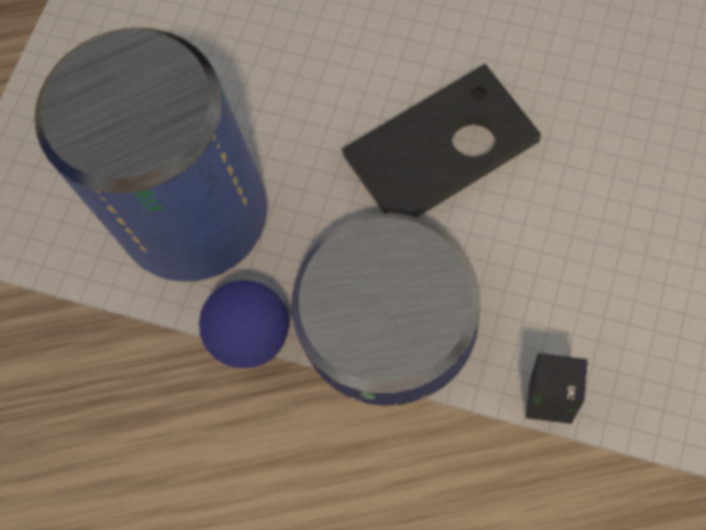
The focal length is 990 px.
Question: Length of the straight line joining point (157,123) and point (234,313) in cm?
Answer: 9.1

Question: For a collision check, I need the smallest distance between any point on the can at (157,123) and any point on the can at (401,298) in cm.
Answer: 3.3

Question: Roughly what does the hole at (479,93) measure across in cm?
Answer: 0.8

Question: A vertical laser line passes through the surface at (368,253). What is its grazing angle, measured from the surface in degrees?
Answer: 90

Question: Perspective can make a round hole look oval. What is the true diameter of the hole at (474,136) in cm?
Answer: 2.2

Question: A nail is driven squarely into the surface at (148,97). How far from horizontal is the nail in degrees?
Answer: 90

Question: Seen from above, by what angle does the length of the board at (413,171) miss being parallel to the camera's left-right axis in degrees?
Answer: 32

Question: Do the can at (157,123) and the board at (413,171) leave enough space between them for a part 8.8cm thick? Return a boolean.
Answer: False

